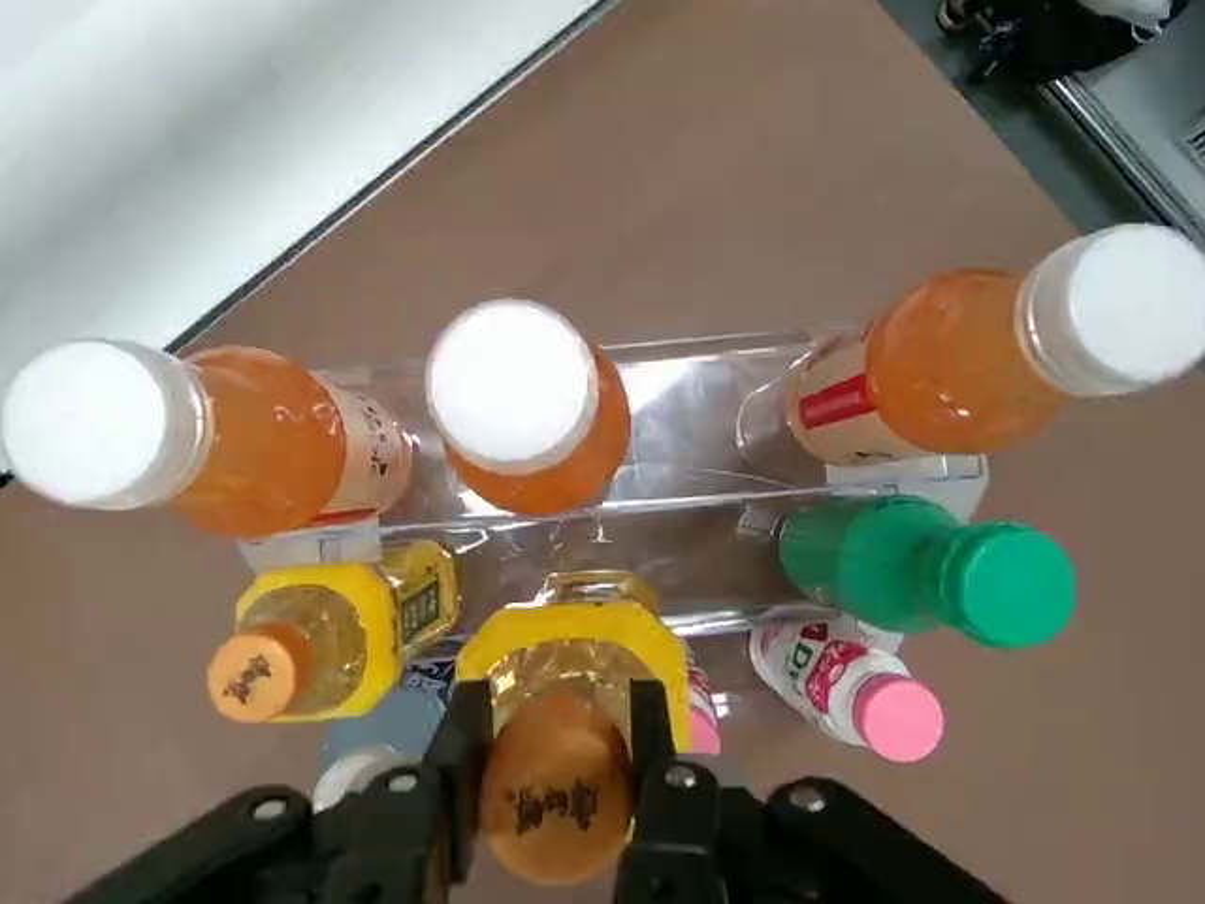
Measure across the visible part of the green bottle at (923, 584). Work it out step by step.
Physical size ≈ 5.8 cm
Opposite edges: (911, 634), (942, 510)
Apparent size = √((942 - 911)² + (634 - 510)²) = 128 px
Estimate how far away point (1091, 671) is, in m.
0.55
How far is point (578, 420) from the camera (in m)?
0.17
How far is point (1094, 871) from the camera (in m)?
0.54
